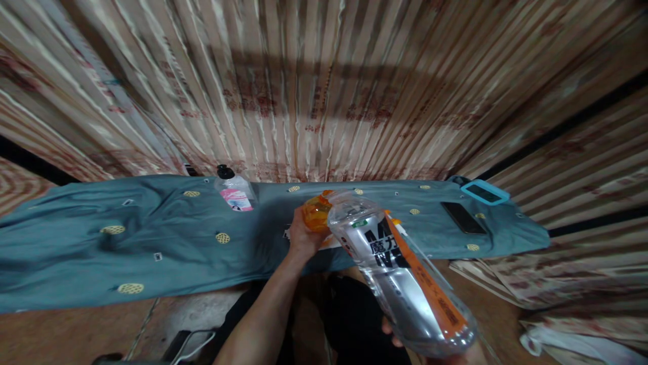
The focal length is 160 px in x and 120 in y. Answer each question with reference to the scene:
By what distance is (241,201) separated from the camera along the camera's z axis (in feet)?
1.400

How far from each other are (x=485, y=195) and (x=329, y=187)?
0.656 metres

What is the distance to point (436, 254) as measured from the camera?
1.558ft

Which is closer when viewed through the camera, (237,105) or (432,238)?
(432,238)

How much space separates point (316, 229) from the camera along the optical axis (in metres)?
0.309

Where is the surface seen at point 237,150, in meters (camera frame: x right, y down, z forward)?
(-0.477, -0.283, 0.946)

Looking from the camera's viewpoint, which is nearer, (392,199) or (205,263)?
(205,263)

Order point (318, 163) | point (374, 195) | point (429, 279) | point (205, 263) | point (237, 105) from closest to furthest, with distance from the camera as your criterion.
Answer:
1. point (429, 279)
2. point (205, 263)
3. point (374, 195)
4. point (237, 105)
5. point (318, 163)

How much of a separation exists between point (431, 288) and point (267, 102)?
0.927 meters

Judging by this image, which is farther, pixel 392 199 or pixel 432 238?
pixel 392 199

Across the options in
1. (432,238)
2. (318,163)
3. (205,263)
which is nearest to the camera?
(205,263)

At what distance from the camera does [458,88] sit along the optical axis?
79.9 centimetres

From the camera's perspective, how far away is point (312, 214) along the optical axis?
1.031 feet

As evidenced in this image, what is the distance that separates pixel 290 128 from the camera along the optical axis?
0.832 meters

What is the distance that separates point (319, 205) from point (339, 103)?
743 mm

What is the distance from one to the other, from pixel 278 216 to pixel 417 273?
38.5 centimetres

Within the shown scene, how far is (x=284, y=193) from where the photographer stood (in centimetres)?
55.2

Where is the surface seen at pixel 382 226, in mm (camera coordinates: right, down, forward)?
(78, 64, 198)

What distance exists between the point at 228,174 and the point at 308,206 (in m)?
0.200

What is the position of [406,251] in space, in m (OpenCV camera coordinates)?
(0.101, 0.100, 0.188)

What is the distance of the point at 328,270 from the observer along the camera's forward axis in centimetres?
39.7

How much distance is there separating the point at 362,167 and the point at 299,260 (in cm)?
86.8

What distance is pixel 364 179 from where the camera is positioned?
1.102 metres
